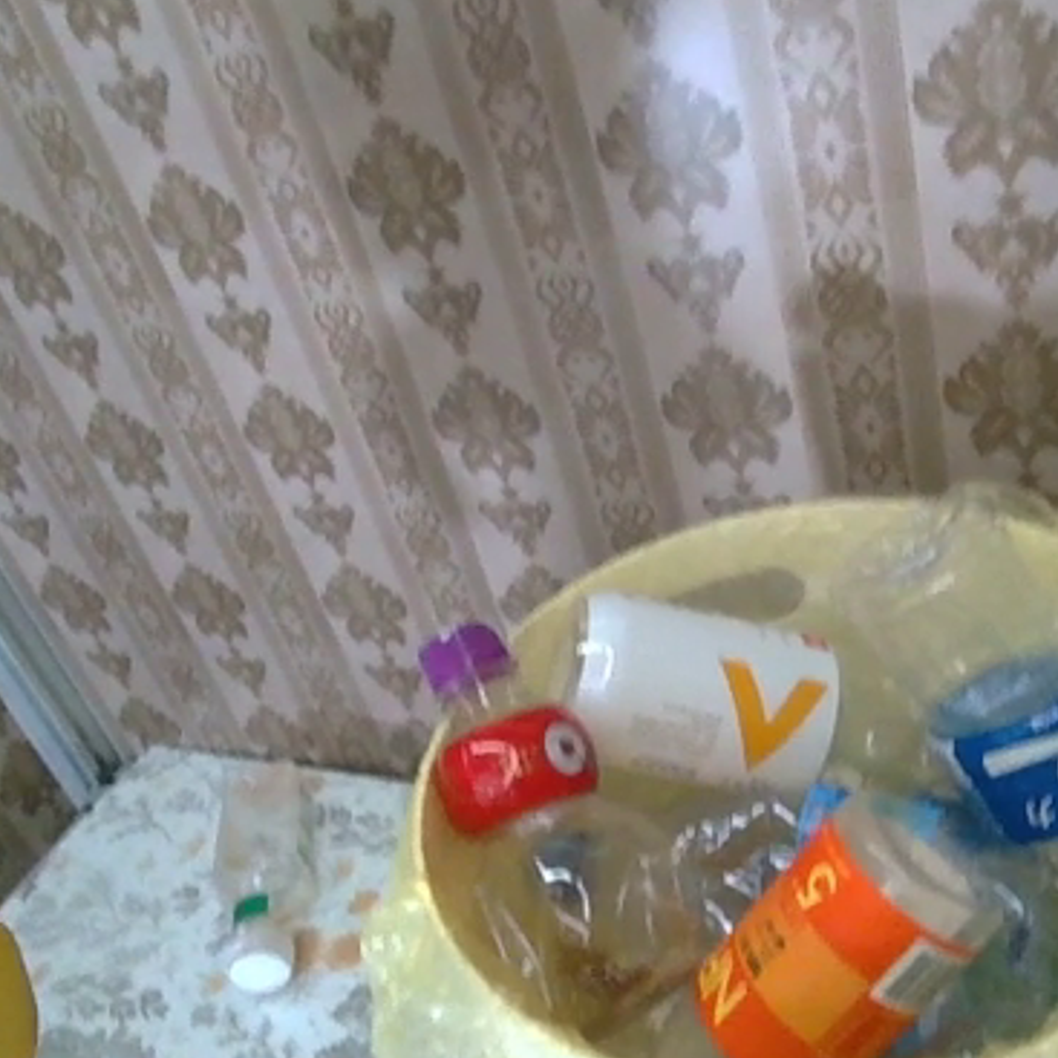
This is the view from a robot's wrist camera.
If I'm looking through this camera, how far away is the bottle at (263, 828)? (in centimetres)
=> The bottle at (263, 828) sits 84.4 cm from the camera.
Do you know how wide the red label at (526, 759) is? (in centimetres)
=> A gripper closing on the red label at (526, 759) needs an opening of about 3.1 cm.
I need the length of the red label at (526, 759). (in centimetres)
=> The physical length of the red label at (526, 759) comes to roughly 5.4 cm.
